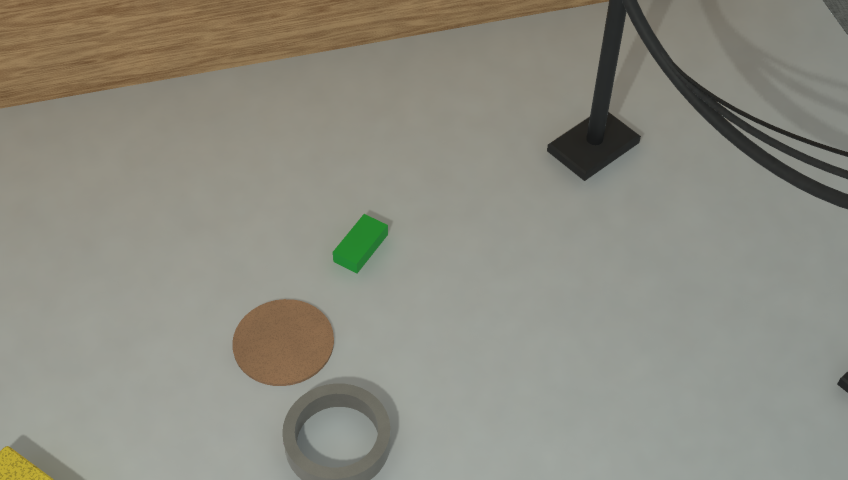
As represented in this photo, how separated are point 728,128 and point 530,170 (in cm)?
24.9

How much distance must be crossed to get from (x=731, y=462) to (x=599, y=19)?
0.610 m

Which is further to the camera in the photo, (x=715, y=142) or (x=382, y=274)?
(x=715, y=142)

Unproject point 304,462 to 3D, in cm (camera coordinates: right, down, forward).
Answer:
(-10.7, 19.9, 105.3)

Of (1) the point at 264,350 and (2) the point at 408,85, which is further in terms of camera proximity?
(2) the point at 408,85

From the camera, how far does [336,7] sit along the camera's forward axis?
4.498ft

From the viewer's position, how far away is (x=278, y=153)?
131.6cm

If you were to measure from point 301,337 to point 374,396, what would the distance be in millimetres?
110

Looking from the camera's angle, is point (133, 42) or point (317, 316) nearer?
point (317, 316)

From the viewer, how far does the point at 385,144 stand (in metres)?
1.325

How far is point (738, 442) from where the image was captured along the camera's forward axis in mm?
1096

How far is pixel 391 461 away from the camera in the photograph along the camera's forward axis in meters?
1.081

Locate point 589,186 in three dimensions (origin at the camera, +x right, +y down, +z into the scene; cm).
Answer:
(18.1, -5.8, 128.9)

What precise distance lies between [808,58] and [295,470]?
79.9 centimetres

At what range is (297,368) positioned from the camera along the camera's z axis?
1.138 meters

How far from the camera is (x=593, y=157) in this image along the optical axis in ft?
4.248

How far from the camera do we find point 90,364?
1144 millimetres
